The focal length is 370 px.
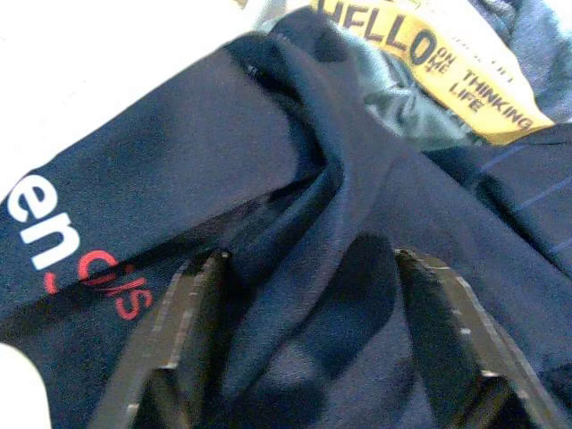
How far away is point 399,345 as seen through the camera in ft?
0.34

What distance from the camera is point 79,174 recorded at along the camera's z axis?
3.60 inches

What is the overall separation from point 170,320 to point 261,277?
33 millimetres

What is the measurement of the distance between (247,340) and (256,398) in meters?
0.02

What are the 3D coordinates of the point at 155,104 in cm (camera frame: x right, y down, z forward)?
(-3.9, -3.2, 10.5)

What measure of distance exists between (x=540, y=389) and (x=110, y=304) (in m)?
0.10

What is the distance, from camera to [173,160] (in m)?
0.10

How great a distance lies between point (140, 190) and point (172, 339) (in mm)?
40

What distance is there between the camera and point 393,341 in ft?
0.34

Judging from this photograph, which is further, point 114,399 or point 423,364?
point 423,364

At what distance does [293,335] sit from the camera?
0.10 m

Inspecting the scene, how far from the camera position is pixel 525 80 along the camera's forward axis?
25.8 cm

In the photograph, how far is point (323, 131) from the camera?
9.5cm

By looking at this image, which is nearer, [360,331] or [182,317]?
[182,317]

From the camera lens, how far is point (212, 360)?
0.299 ft

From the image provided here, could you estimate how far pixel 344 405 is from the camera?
0.333 ft

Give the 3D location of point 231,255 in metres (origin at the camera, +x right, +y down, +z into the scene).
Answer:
(-0.017, 0.012, 0.105)

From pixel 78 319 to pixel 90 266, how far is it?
0.050 feet

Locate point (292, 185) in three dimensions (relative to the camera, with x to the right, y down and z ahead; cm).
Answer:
(0.1, -0.8, 10.6)

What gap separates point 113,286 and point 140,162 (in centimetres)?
3.4

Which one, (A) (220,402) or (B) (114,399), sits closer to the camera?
(B) (114,399)
